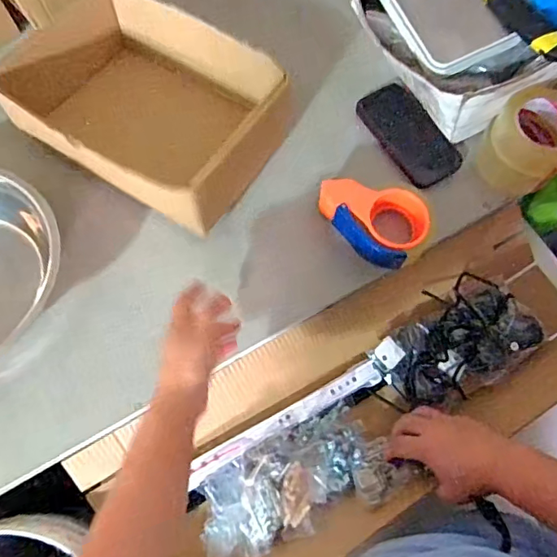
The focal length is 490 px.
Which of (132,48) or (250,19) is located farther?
(250,19)

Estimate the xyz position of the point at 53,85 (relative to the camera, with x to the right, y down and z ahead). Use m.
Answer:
(-0.287, -0.249, 0.635)

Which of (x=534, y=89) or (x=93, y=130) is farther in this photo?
(x=93, y=130)

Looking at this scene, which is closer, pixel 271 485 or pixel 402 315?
pixel 271 485

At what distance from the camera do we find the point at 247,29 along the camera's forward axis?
2.803 ft

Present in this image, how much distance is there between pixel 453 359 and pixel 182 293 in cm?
35.9

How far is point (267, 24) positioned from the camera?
843 mm

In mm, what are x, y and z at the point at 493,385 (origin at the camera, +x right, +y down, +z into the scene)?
(282, 138, 626)

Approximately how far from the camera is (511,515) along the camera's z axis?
1.599ft

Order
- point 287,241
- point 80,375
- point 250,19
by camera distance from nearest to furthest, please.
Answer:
point 80,375 < point 287,241 < point 250,19

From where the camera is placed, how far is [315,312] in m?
0.643

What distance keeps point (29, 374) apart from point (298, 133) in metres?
0.447

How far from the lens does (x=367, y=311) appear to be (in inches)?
25.75

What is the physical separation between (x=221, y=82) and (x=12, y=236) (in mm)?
329

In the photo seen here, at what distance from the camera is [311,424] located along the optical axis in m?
0.619

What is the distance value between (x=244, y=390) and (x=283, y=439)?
7.5cm

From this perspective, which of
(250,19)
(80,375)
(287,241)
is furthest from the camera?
(250,19)

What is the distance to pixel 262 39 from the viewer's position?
2.831ft

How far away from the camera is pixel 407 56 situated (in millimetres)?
639

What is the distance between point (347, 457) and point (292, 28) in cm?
70.4

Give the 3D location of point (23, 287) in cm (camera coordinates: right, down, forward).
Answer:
(-29.7, 0.8, 60.1)

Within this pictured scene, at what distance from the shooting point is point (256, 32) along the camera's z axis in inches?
33.75

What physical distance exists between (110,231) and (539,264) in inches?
24.27
